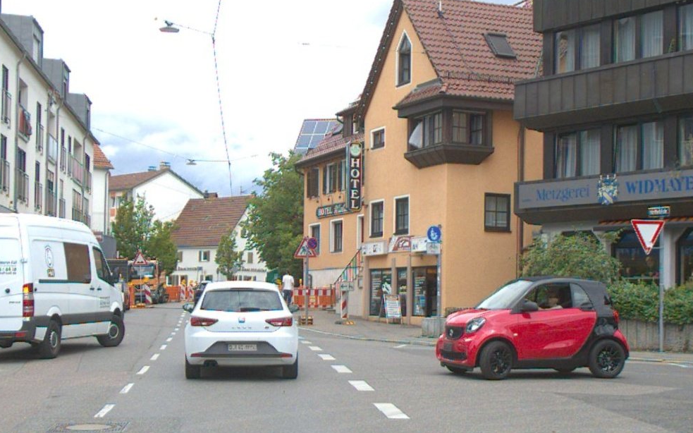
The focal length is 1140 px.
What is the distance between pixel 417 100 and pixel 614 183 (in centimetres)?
1112

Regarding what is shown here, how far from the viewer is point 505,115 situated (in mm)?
41009

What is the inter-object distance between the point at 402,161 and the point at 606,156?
11.8 meters

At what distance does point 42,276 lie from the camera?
2074 cm

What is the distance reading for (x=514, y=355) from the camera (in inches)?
692

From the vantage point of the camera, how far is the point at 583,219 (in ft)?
107

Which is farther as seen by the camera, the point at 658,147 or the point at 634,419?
the point at 658,147

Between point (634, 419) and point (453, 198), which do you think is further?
point (453, 198)

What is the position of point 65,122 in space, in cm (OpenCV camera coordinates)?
(-1605, -515, 6457)

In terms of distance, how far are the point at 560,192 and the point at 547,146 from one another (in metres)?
1.85

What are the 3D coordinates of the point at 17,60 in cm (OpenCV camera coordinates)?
(-1456, -659, 5004)

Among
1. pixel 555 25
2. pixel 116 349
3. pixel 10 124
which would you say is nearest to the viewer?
pixel 116 349

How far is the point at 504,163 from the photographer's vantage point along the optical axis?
40900 millimetres

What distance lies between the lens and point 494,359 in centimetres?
1757

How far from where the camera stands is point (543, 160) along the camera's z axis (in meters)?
41.4

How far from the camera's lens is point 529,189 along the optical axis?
33.5 metres

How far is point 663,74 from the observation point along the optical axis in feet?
100

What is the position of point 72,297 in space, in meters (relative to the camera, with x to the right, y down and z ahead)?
(-5.39, 1.50, 22.09)

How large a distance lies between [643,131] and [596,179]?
1.75 m

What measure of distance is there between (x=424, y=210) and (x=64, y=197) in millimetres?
29976

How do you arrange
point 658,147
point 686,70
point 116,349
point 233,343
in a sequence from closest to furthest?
point 233,343 → point 116,349 → point 686,70 → point 658,147

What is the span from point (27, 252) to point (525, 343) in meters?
9.04

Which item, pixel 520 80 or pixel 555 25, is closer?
pixel 555 25
